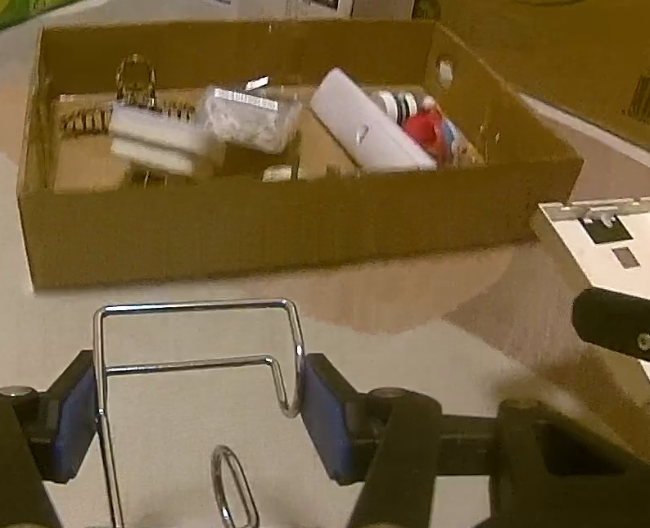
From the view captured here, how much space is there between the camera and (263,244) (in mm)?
318

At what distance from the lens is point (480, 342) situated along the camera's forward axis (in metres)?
0.329

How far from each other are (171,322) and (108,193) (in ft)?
0.241

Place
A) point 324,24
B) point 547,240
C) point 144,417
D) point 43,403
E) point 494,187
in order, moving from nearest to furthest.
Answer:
point 43,403 → point 547,240 → point 144,417 → point 494,187 → point 324,24

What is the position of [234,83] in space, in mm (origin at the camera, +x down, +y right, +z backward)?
(-146, -71, -475)

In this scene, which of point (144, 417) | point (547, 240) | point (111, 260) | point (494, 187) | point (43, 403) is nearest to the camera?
point (43, 403)

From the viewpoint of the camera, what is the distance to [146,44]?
1.395ft

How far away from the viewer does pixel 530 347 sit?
0.333 meters

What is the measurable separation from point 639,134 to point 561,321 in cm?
29.4

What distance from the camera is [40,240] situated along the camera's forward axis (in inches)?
10.63

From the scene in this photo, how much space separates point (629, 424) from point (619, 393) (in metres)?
0.021

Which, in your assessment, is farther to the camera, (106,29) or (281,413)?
(106,29)

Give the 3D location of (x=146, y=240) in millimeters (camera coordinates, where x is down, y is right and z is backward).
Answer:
(-11, -87, -291)

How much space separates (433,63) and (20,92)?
0.354 meters

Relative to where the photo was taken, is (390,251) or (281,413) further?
(390,251)

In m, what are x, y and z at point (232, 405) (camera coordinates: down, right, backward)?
(0.065, -0.041, -0.271)

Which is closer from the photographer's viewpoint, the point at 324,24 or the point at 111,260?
the point at 111,260

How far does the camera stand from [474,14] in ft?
1.826

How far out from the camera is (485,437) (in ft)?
0.320

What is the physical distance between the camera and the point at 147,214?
0.280m

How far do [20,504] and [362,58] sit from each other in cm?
48.6

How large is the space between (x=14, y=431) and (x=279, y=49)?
43.3 cm

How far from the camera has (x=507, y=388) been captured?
31.0 cm
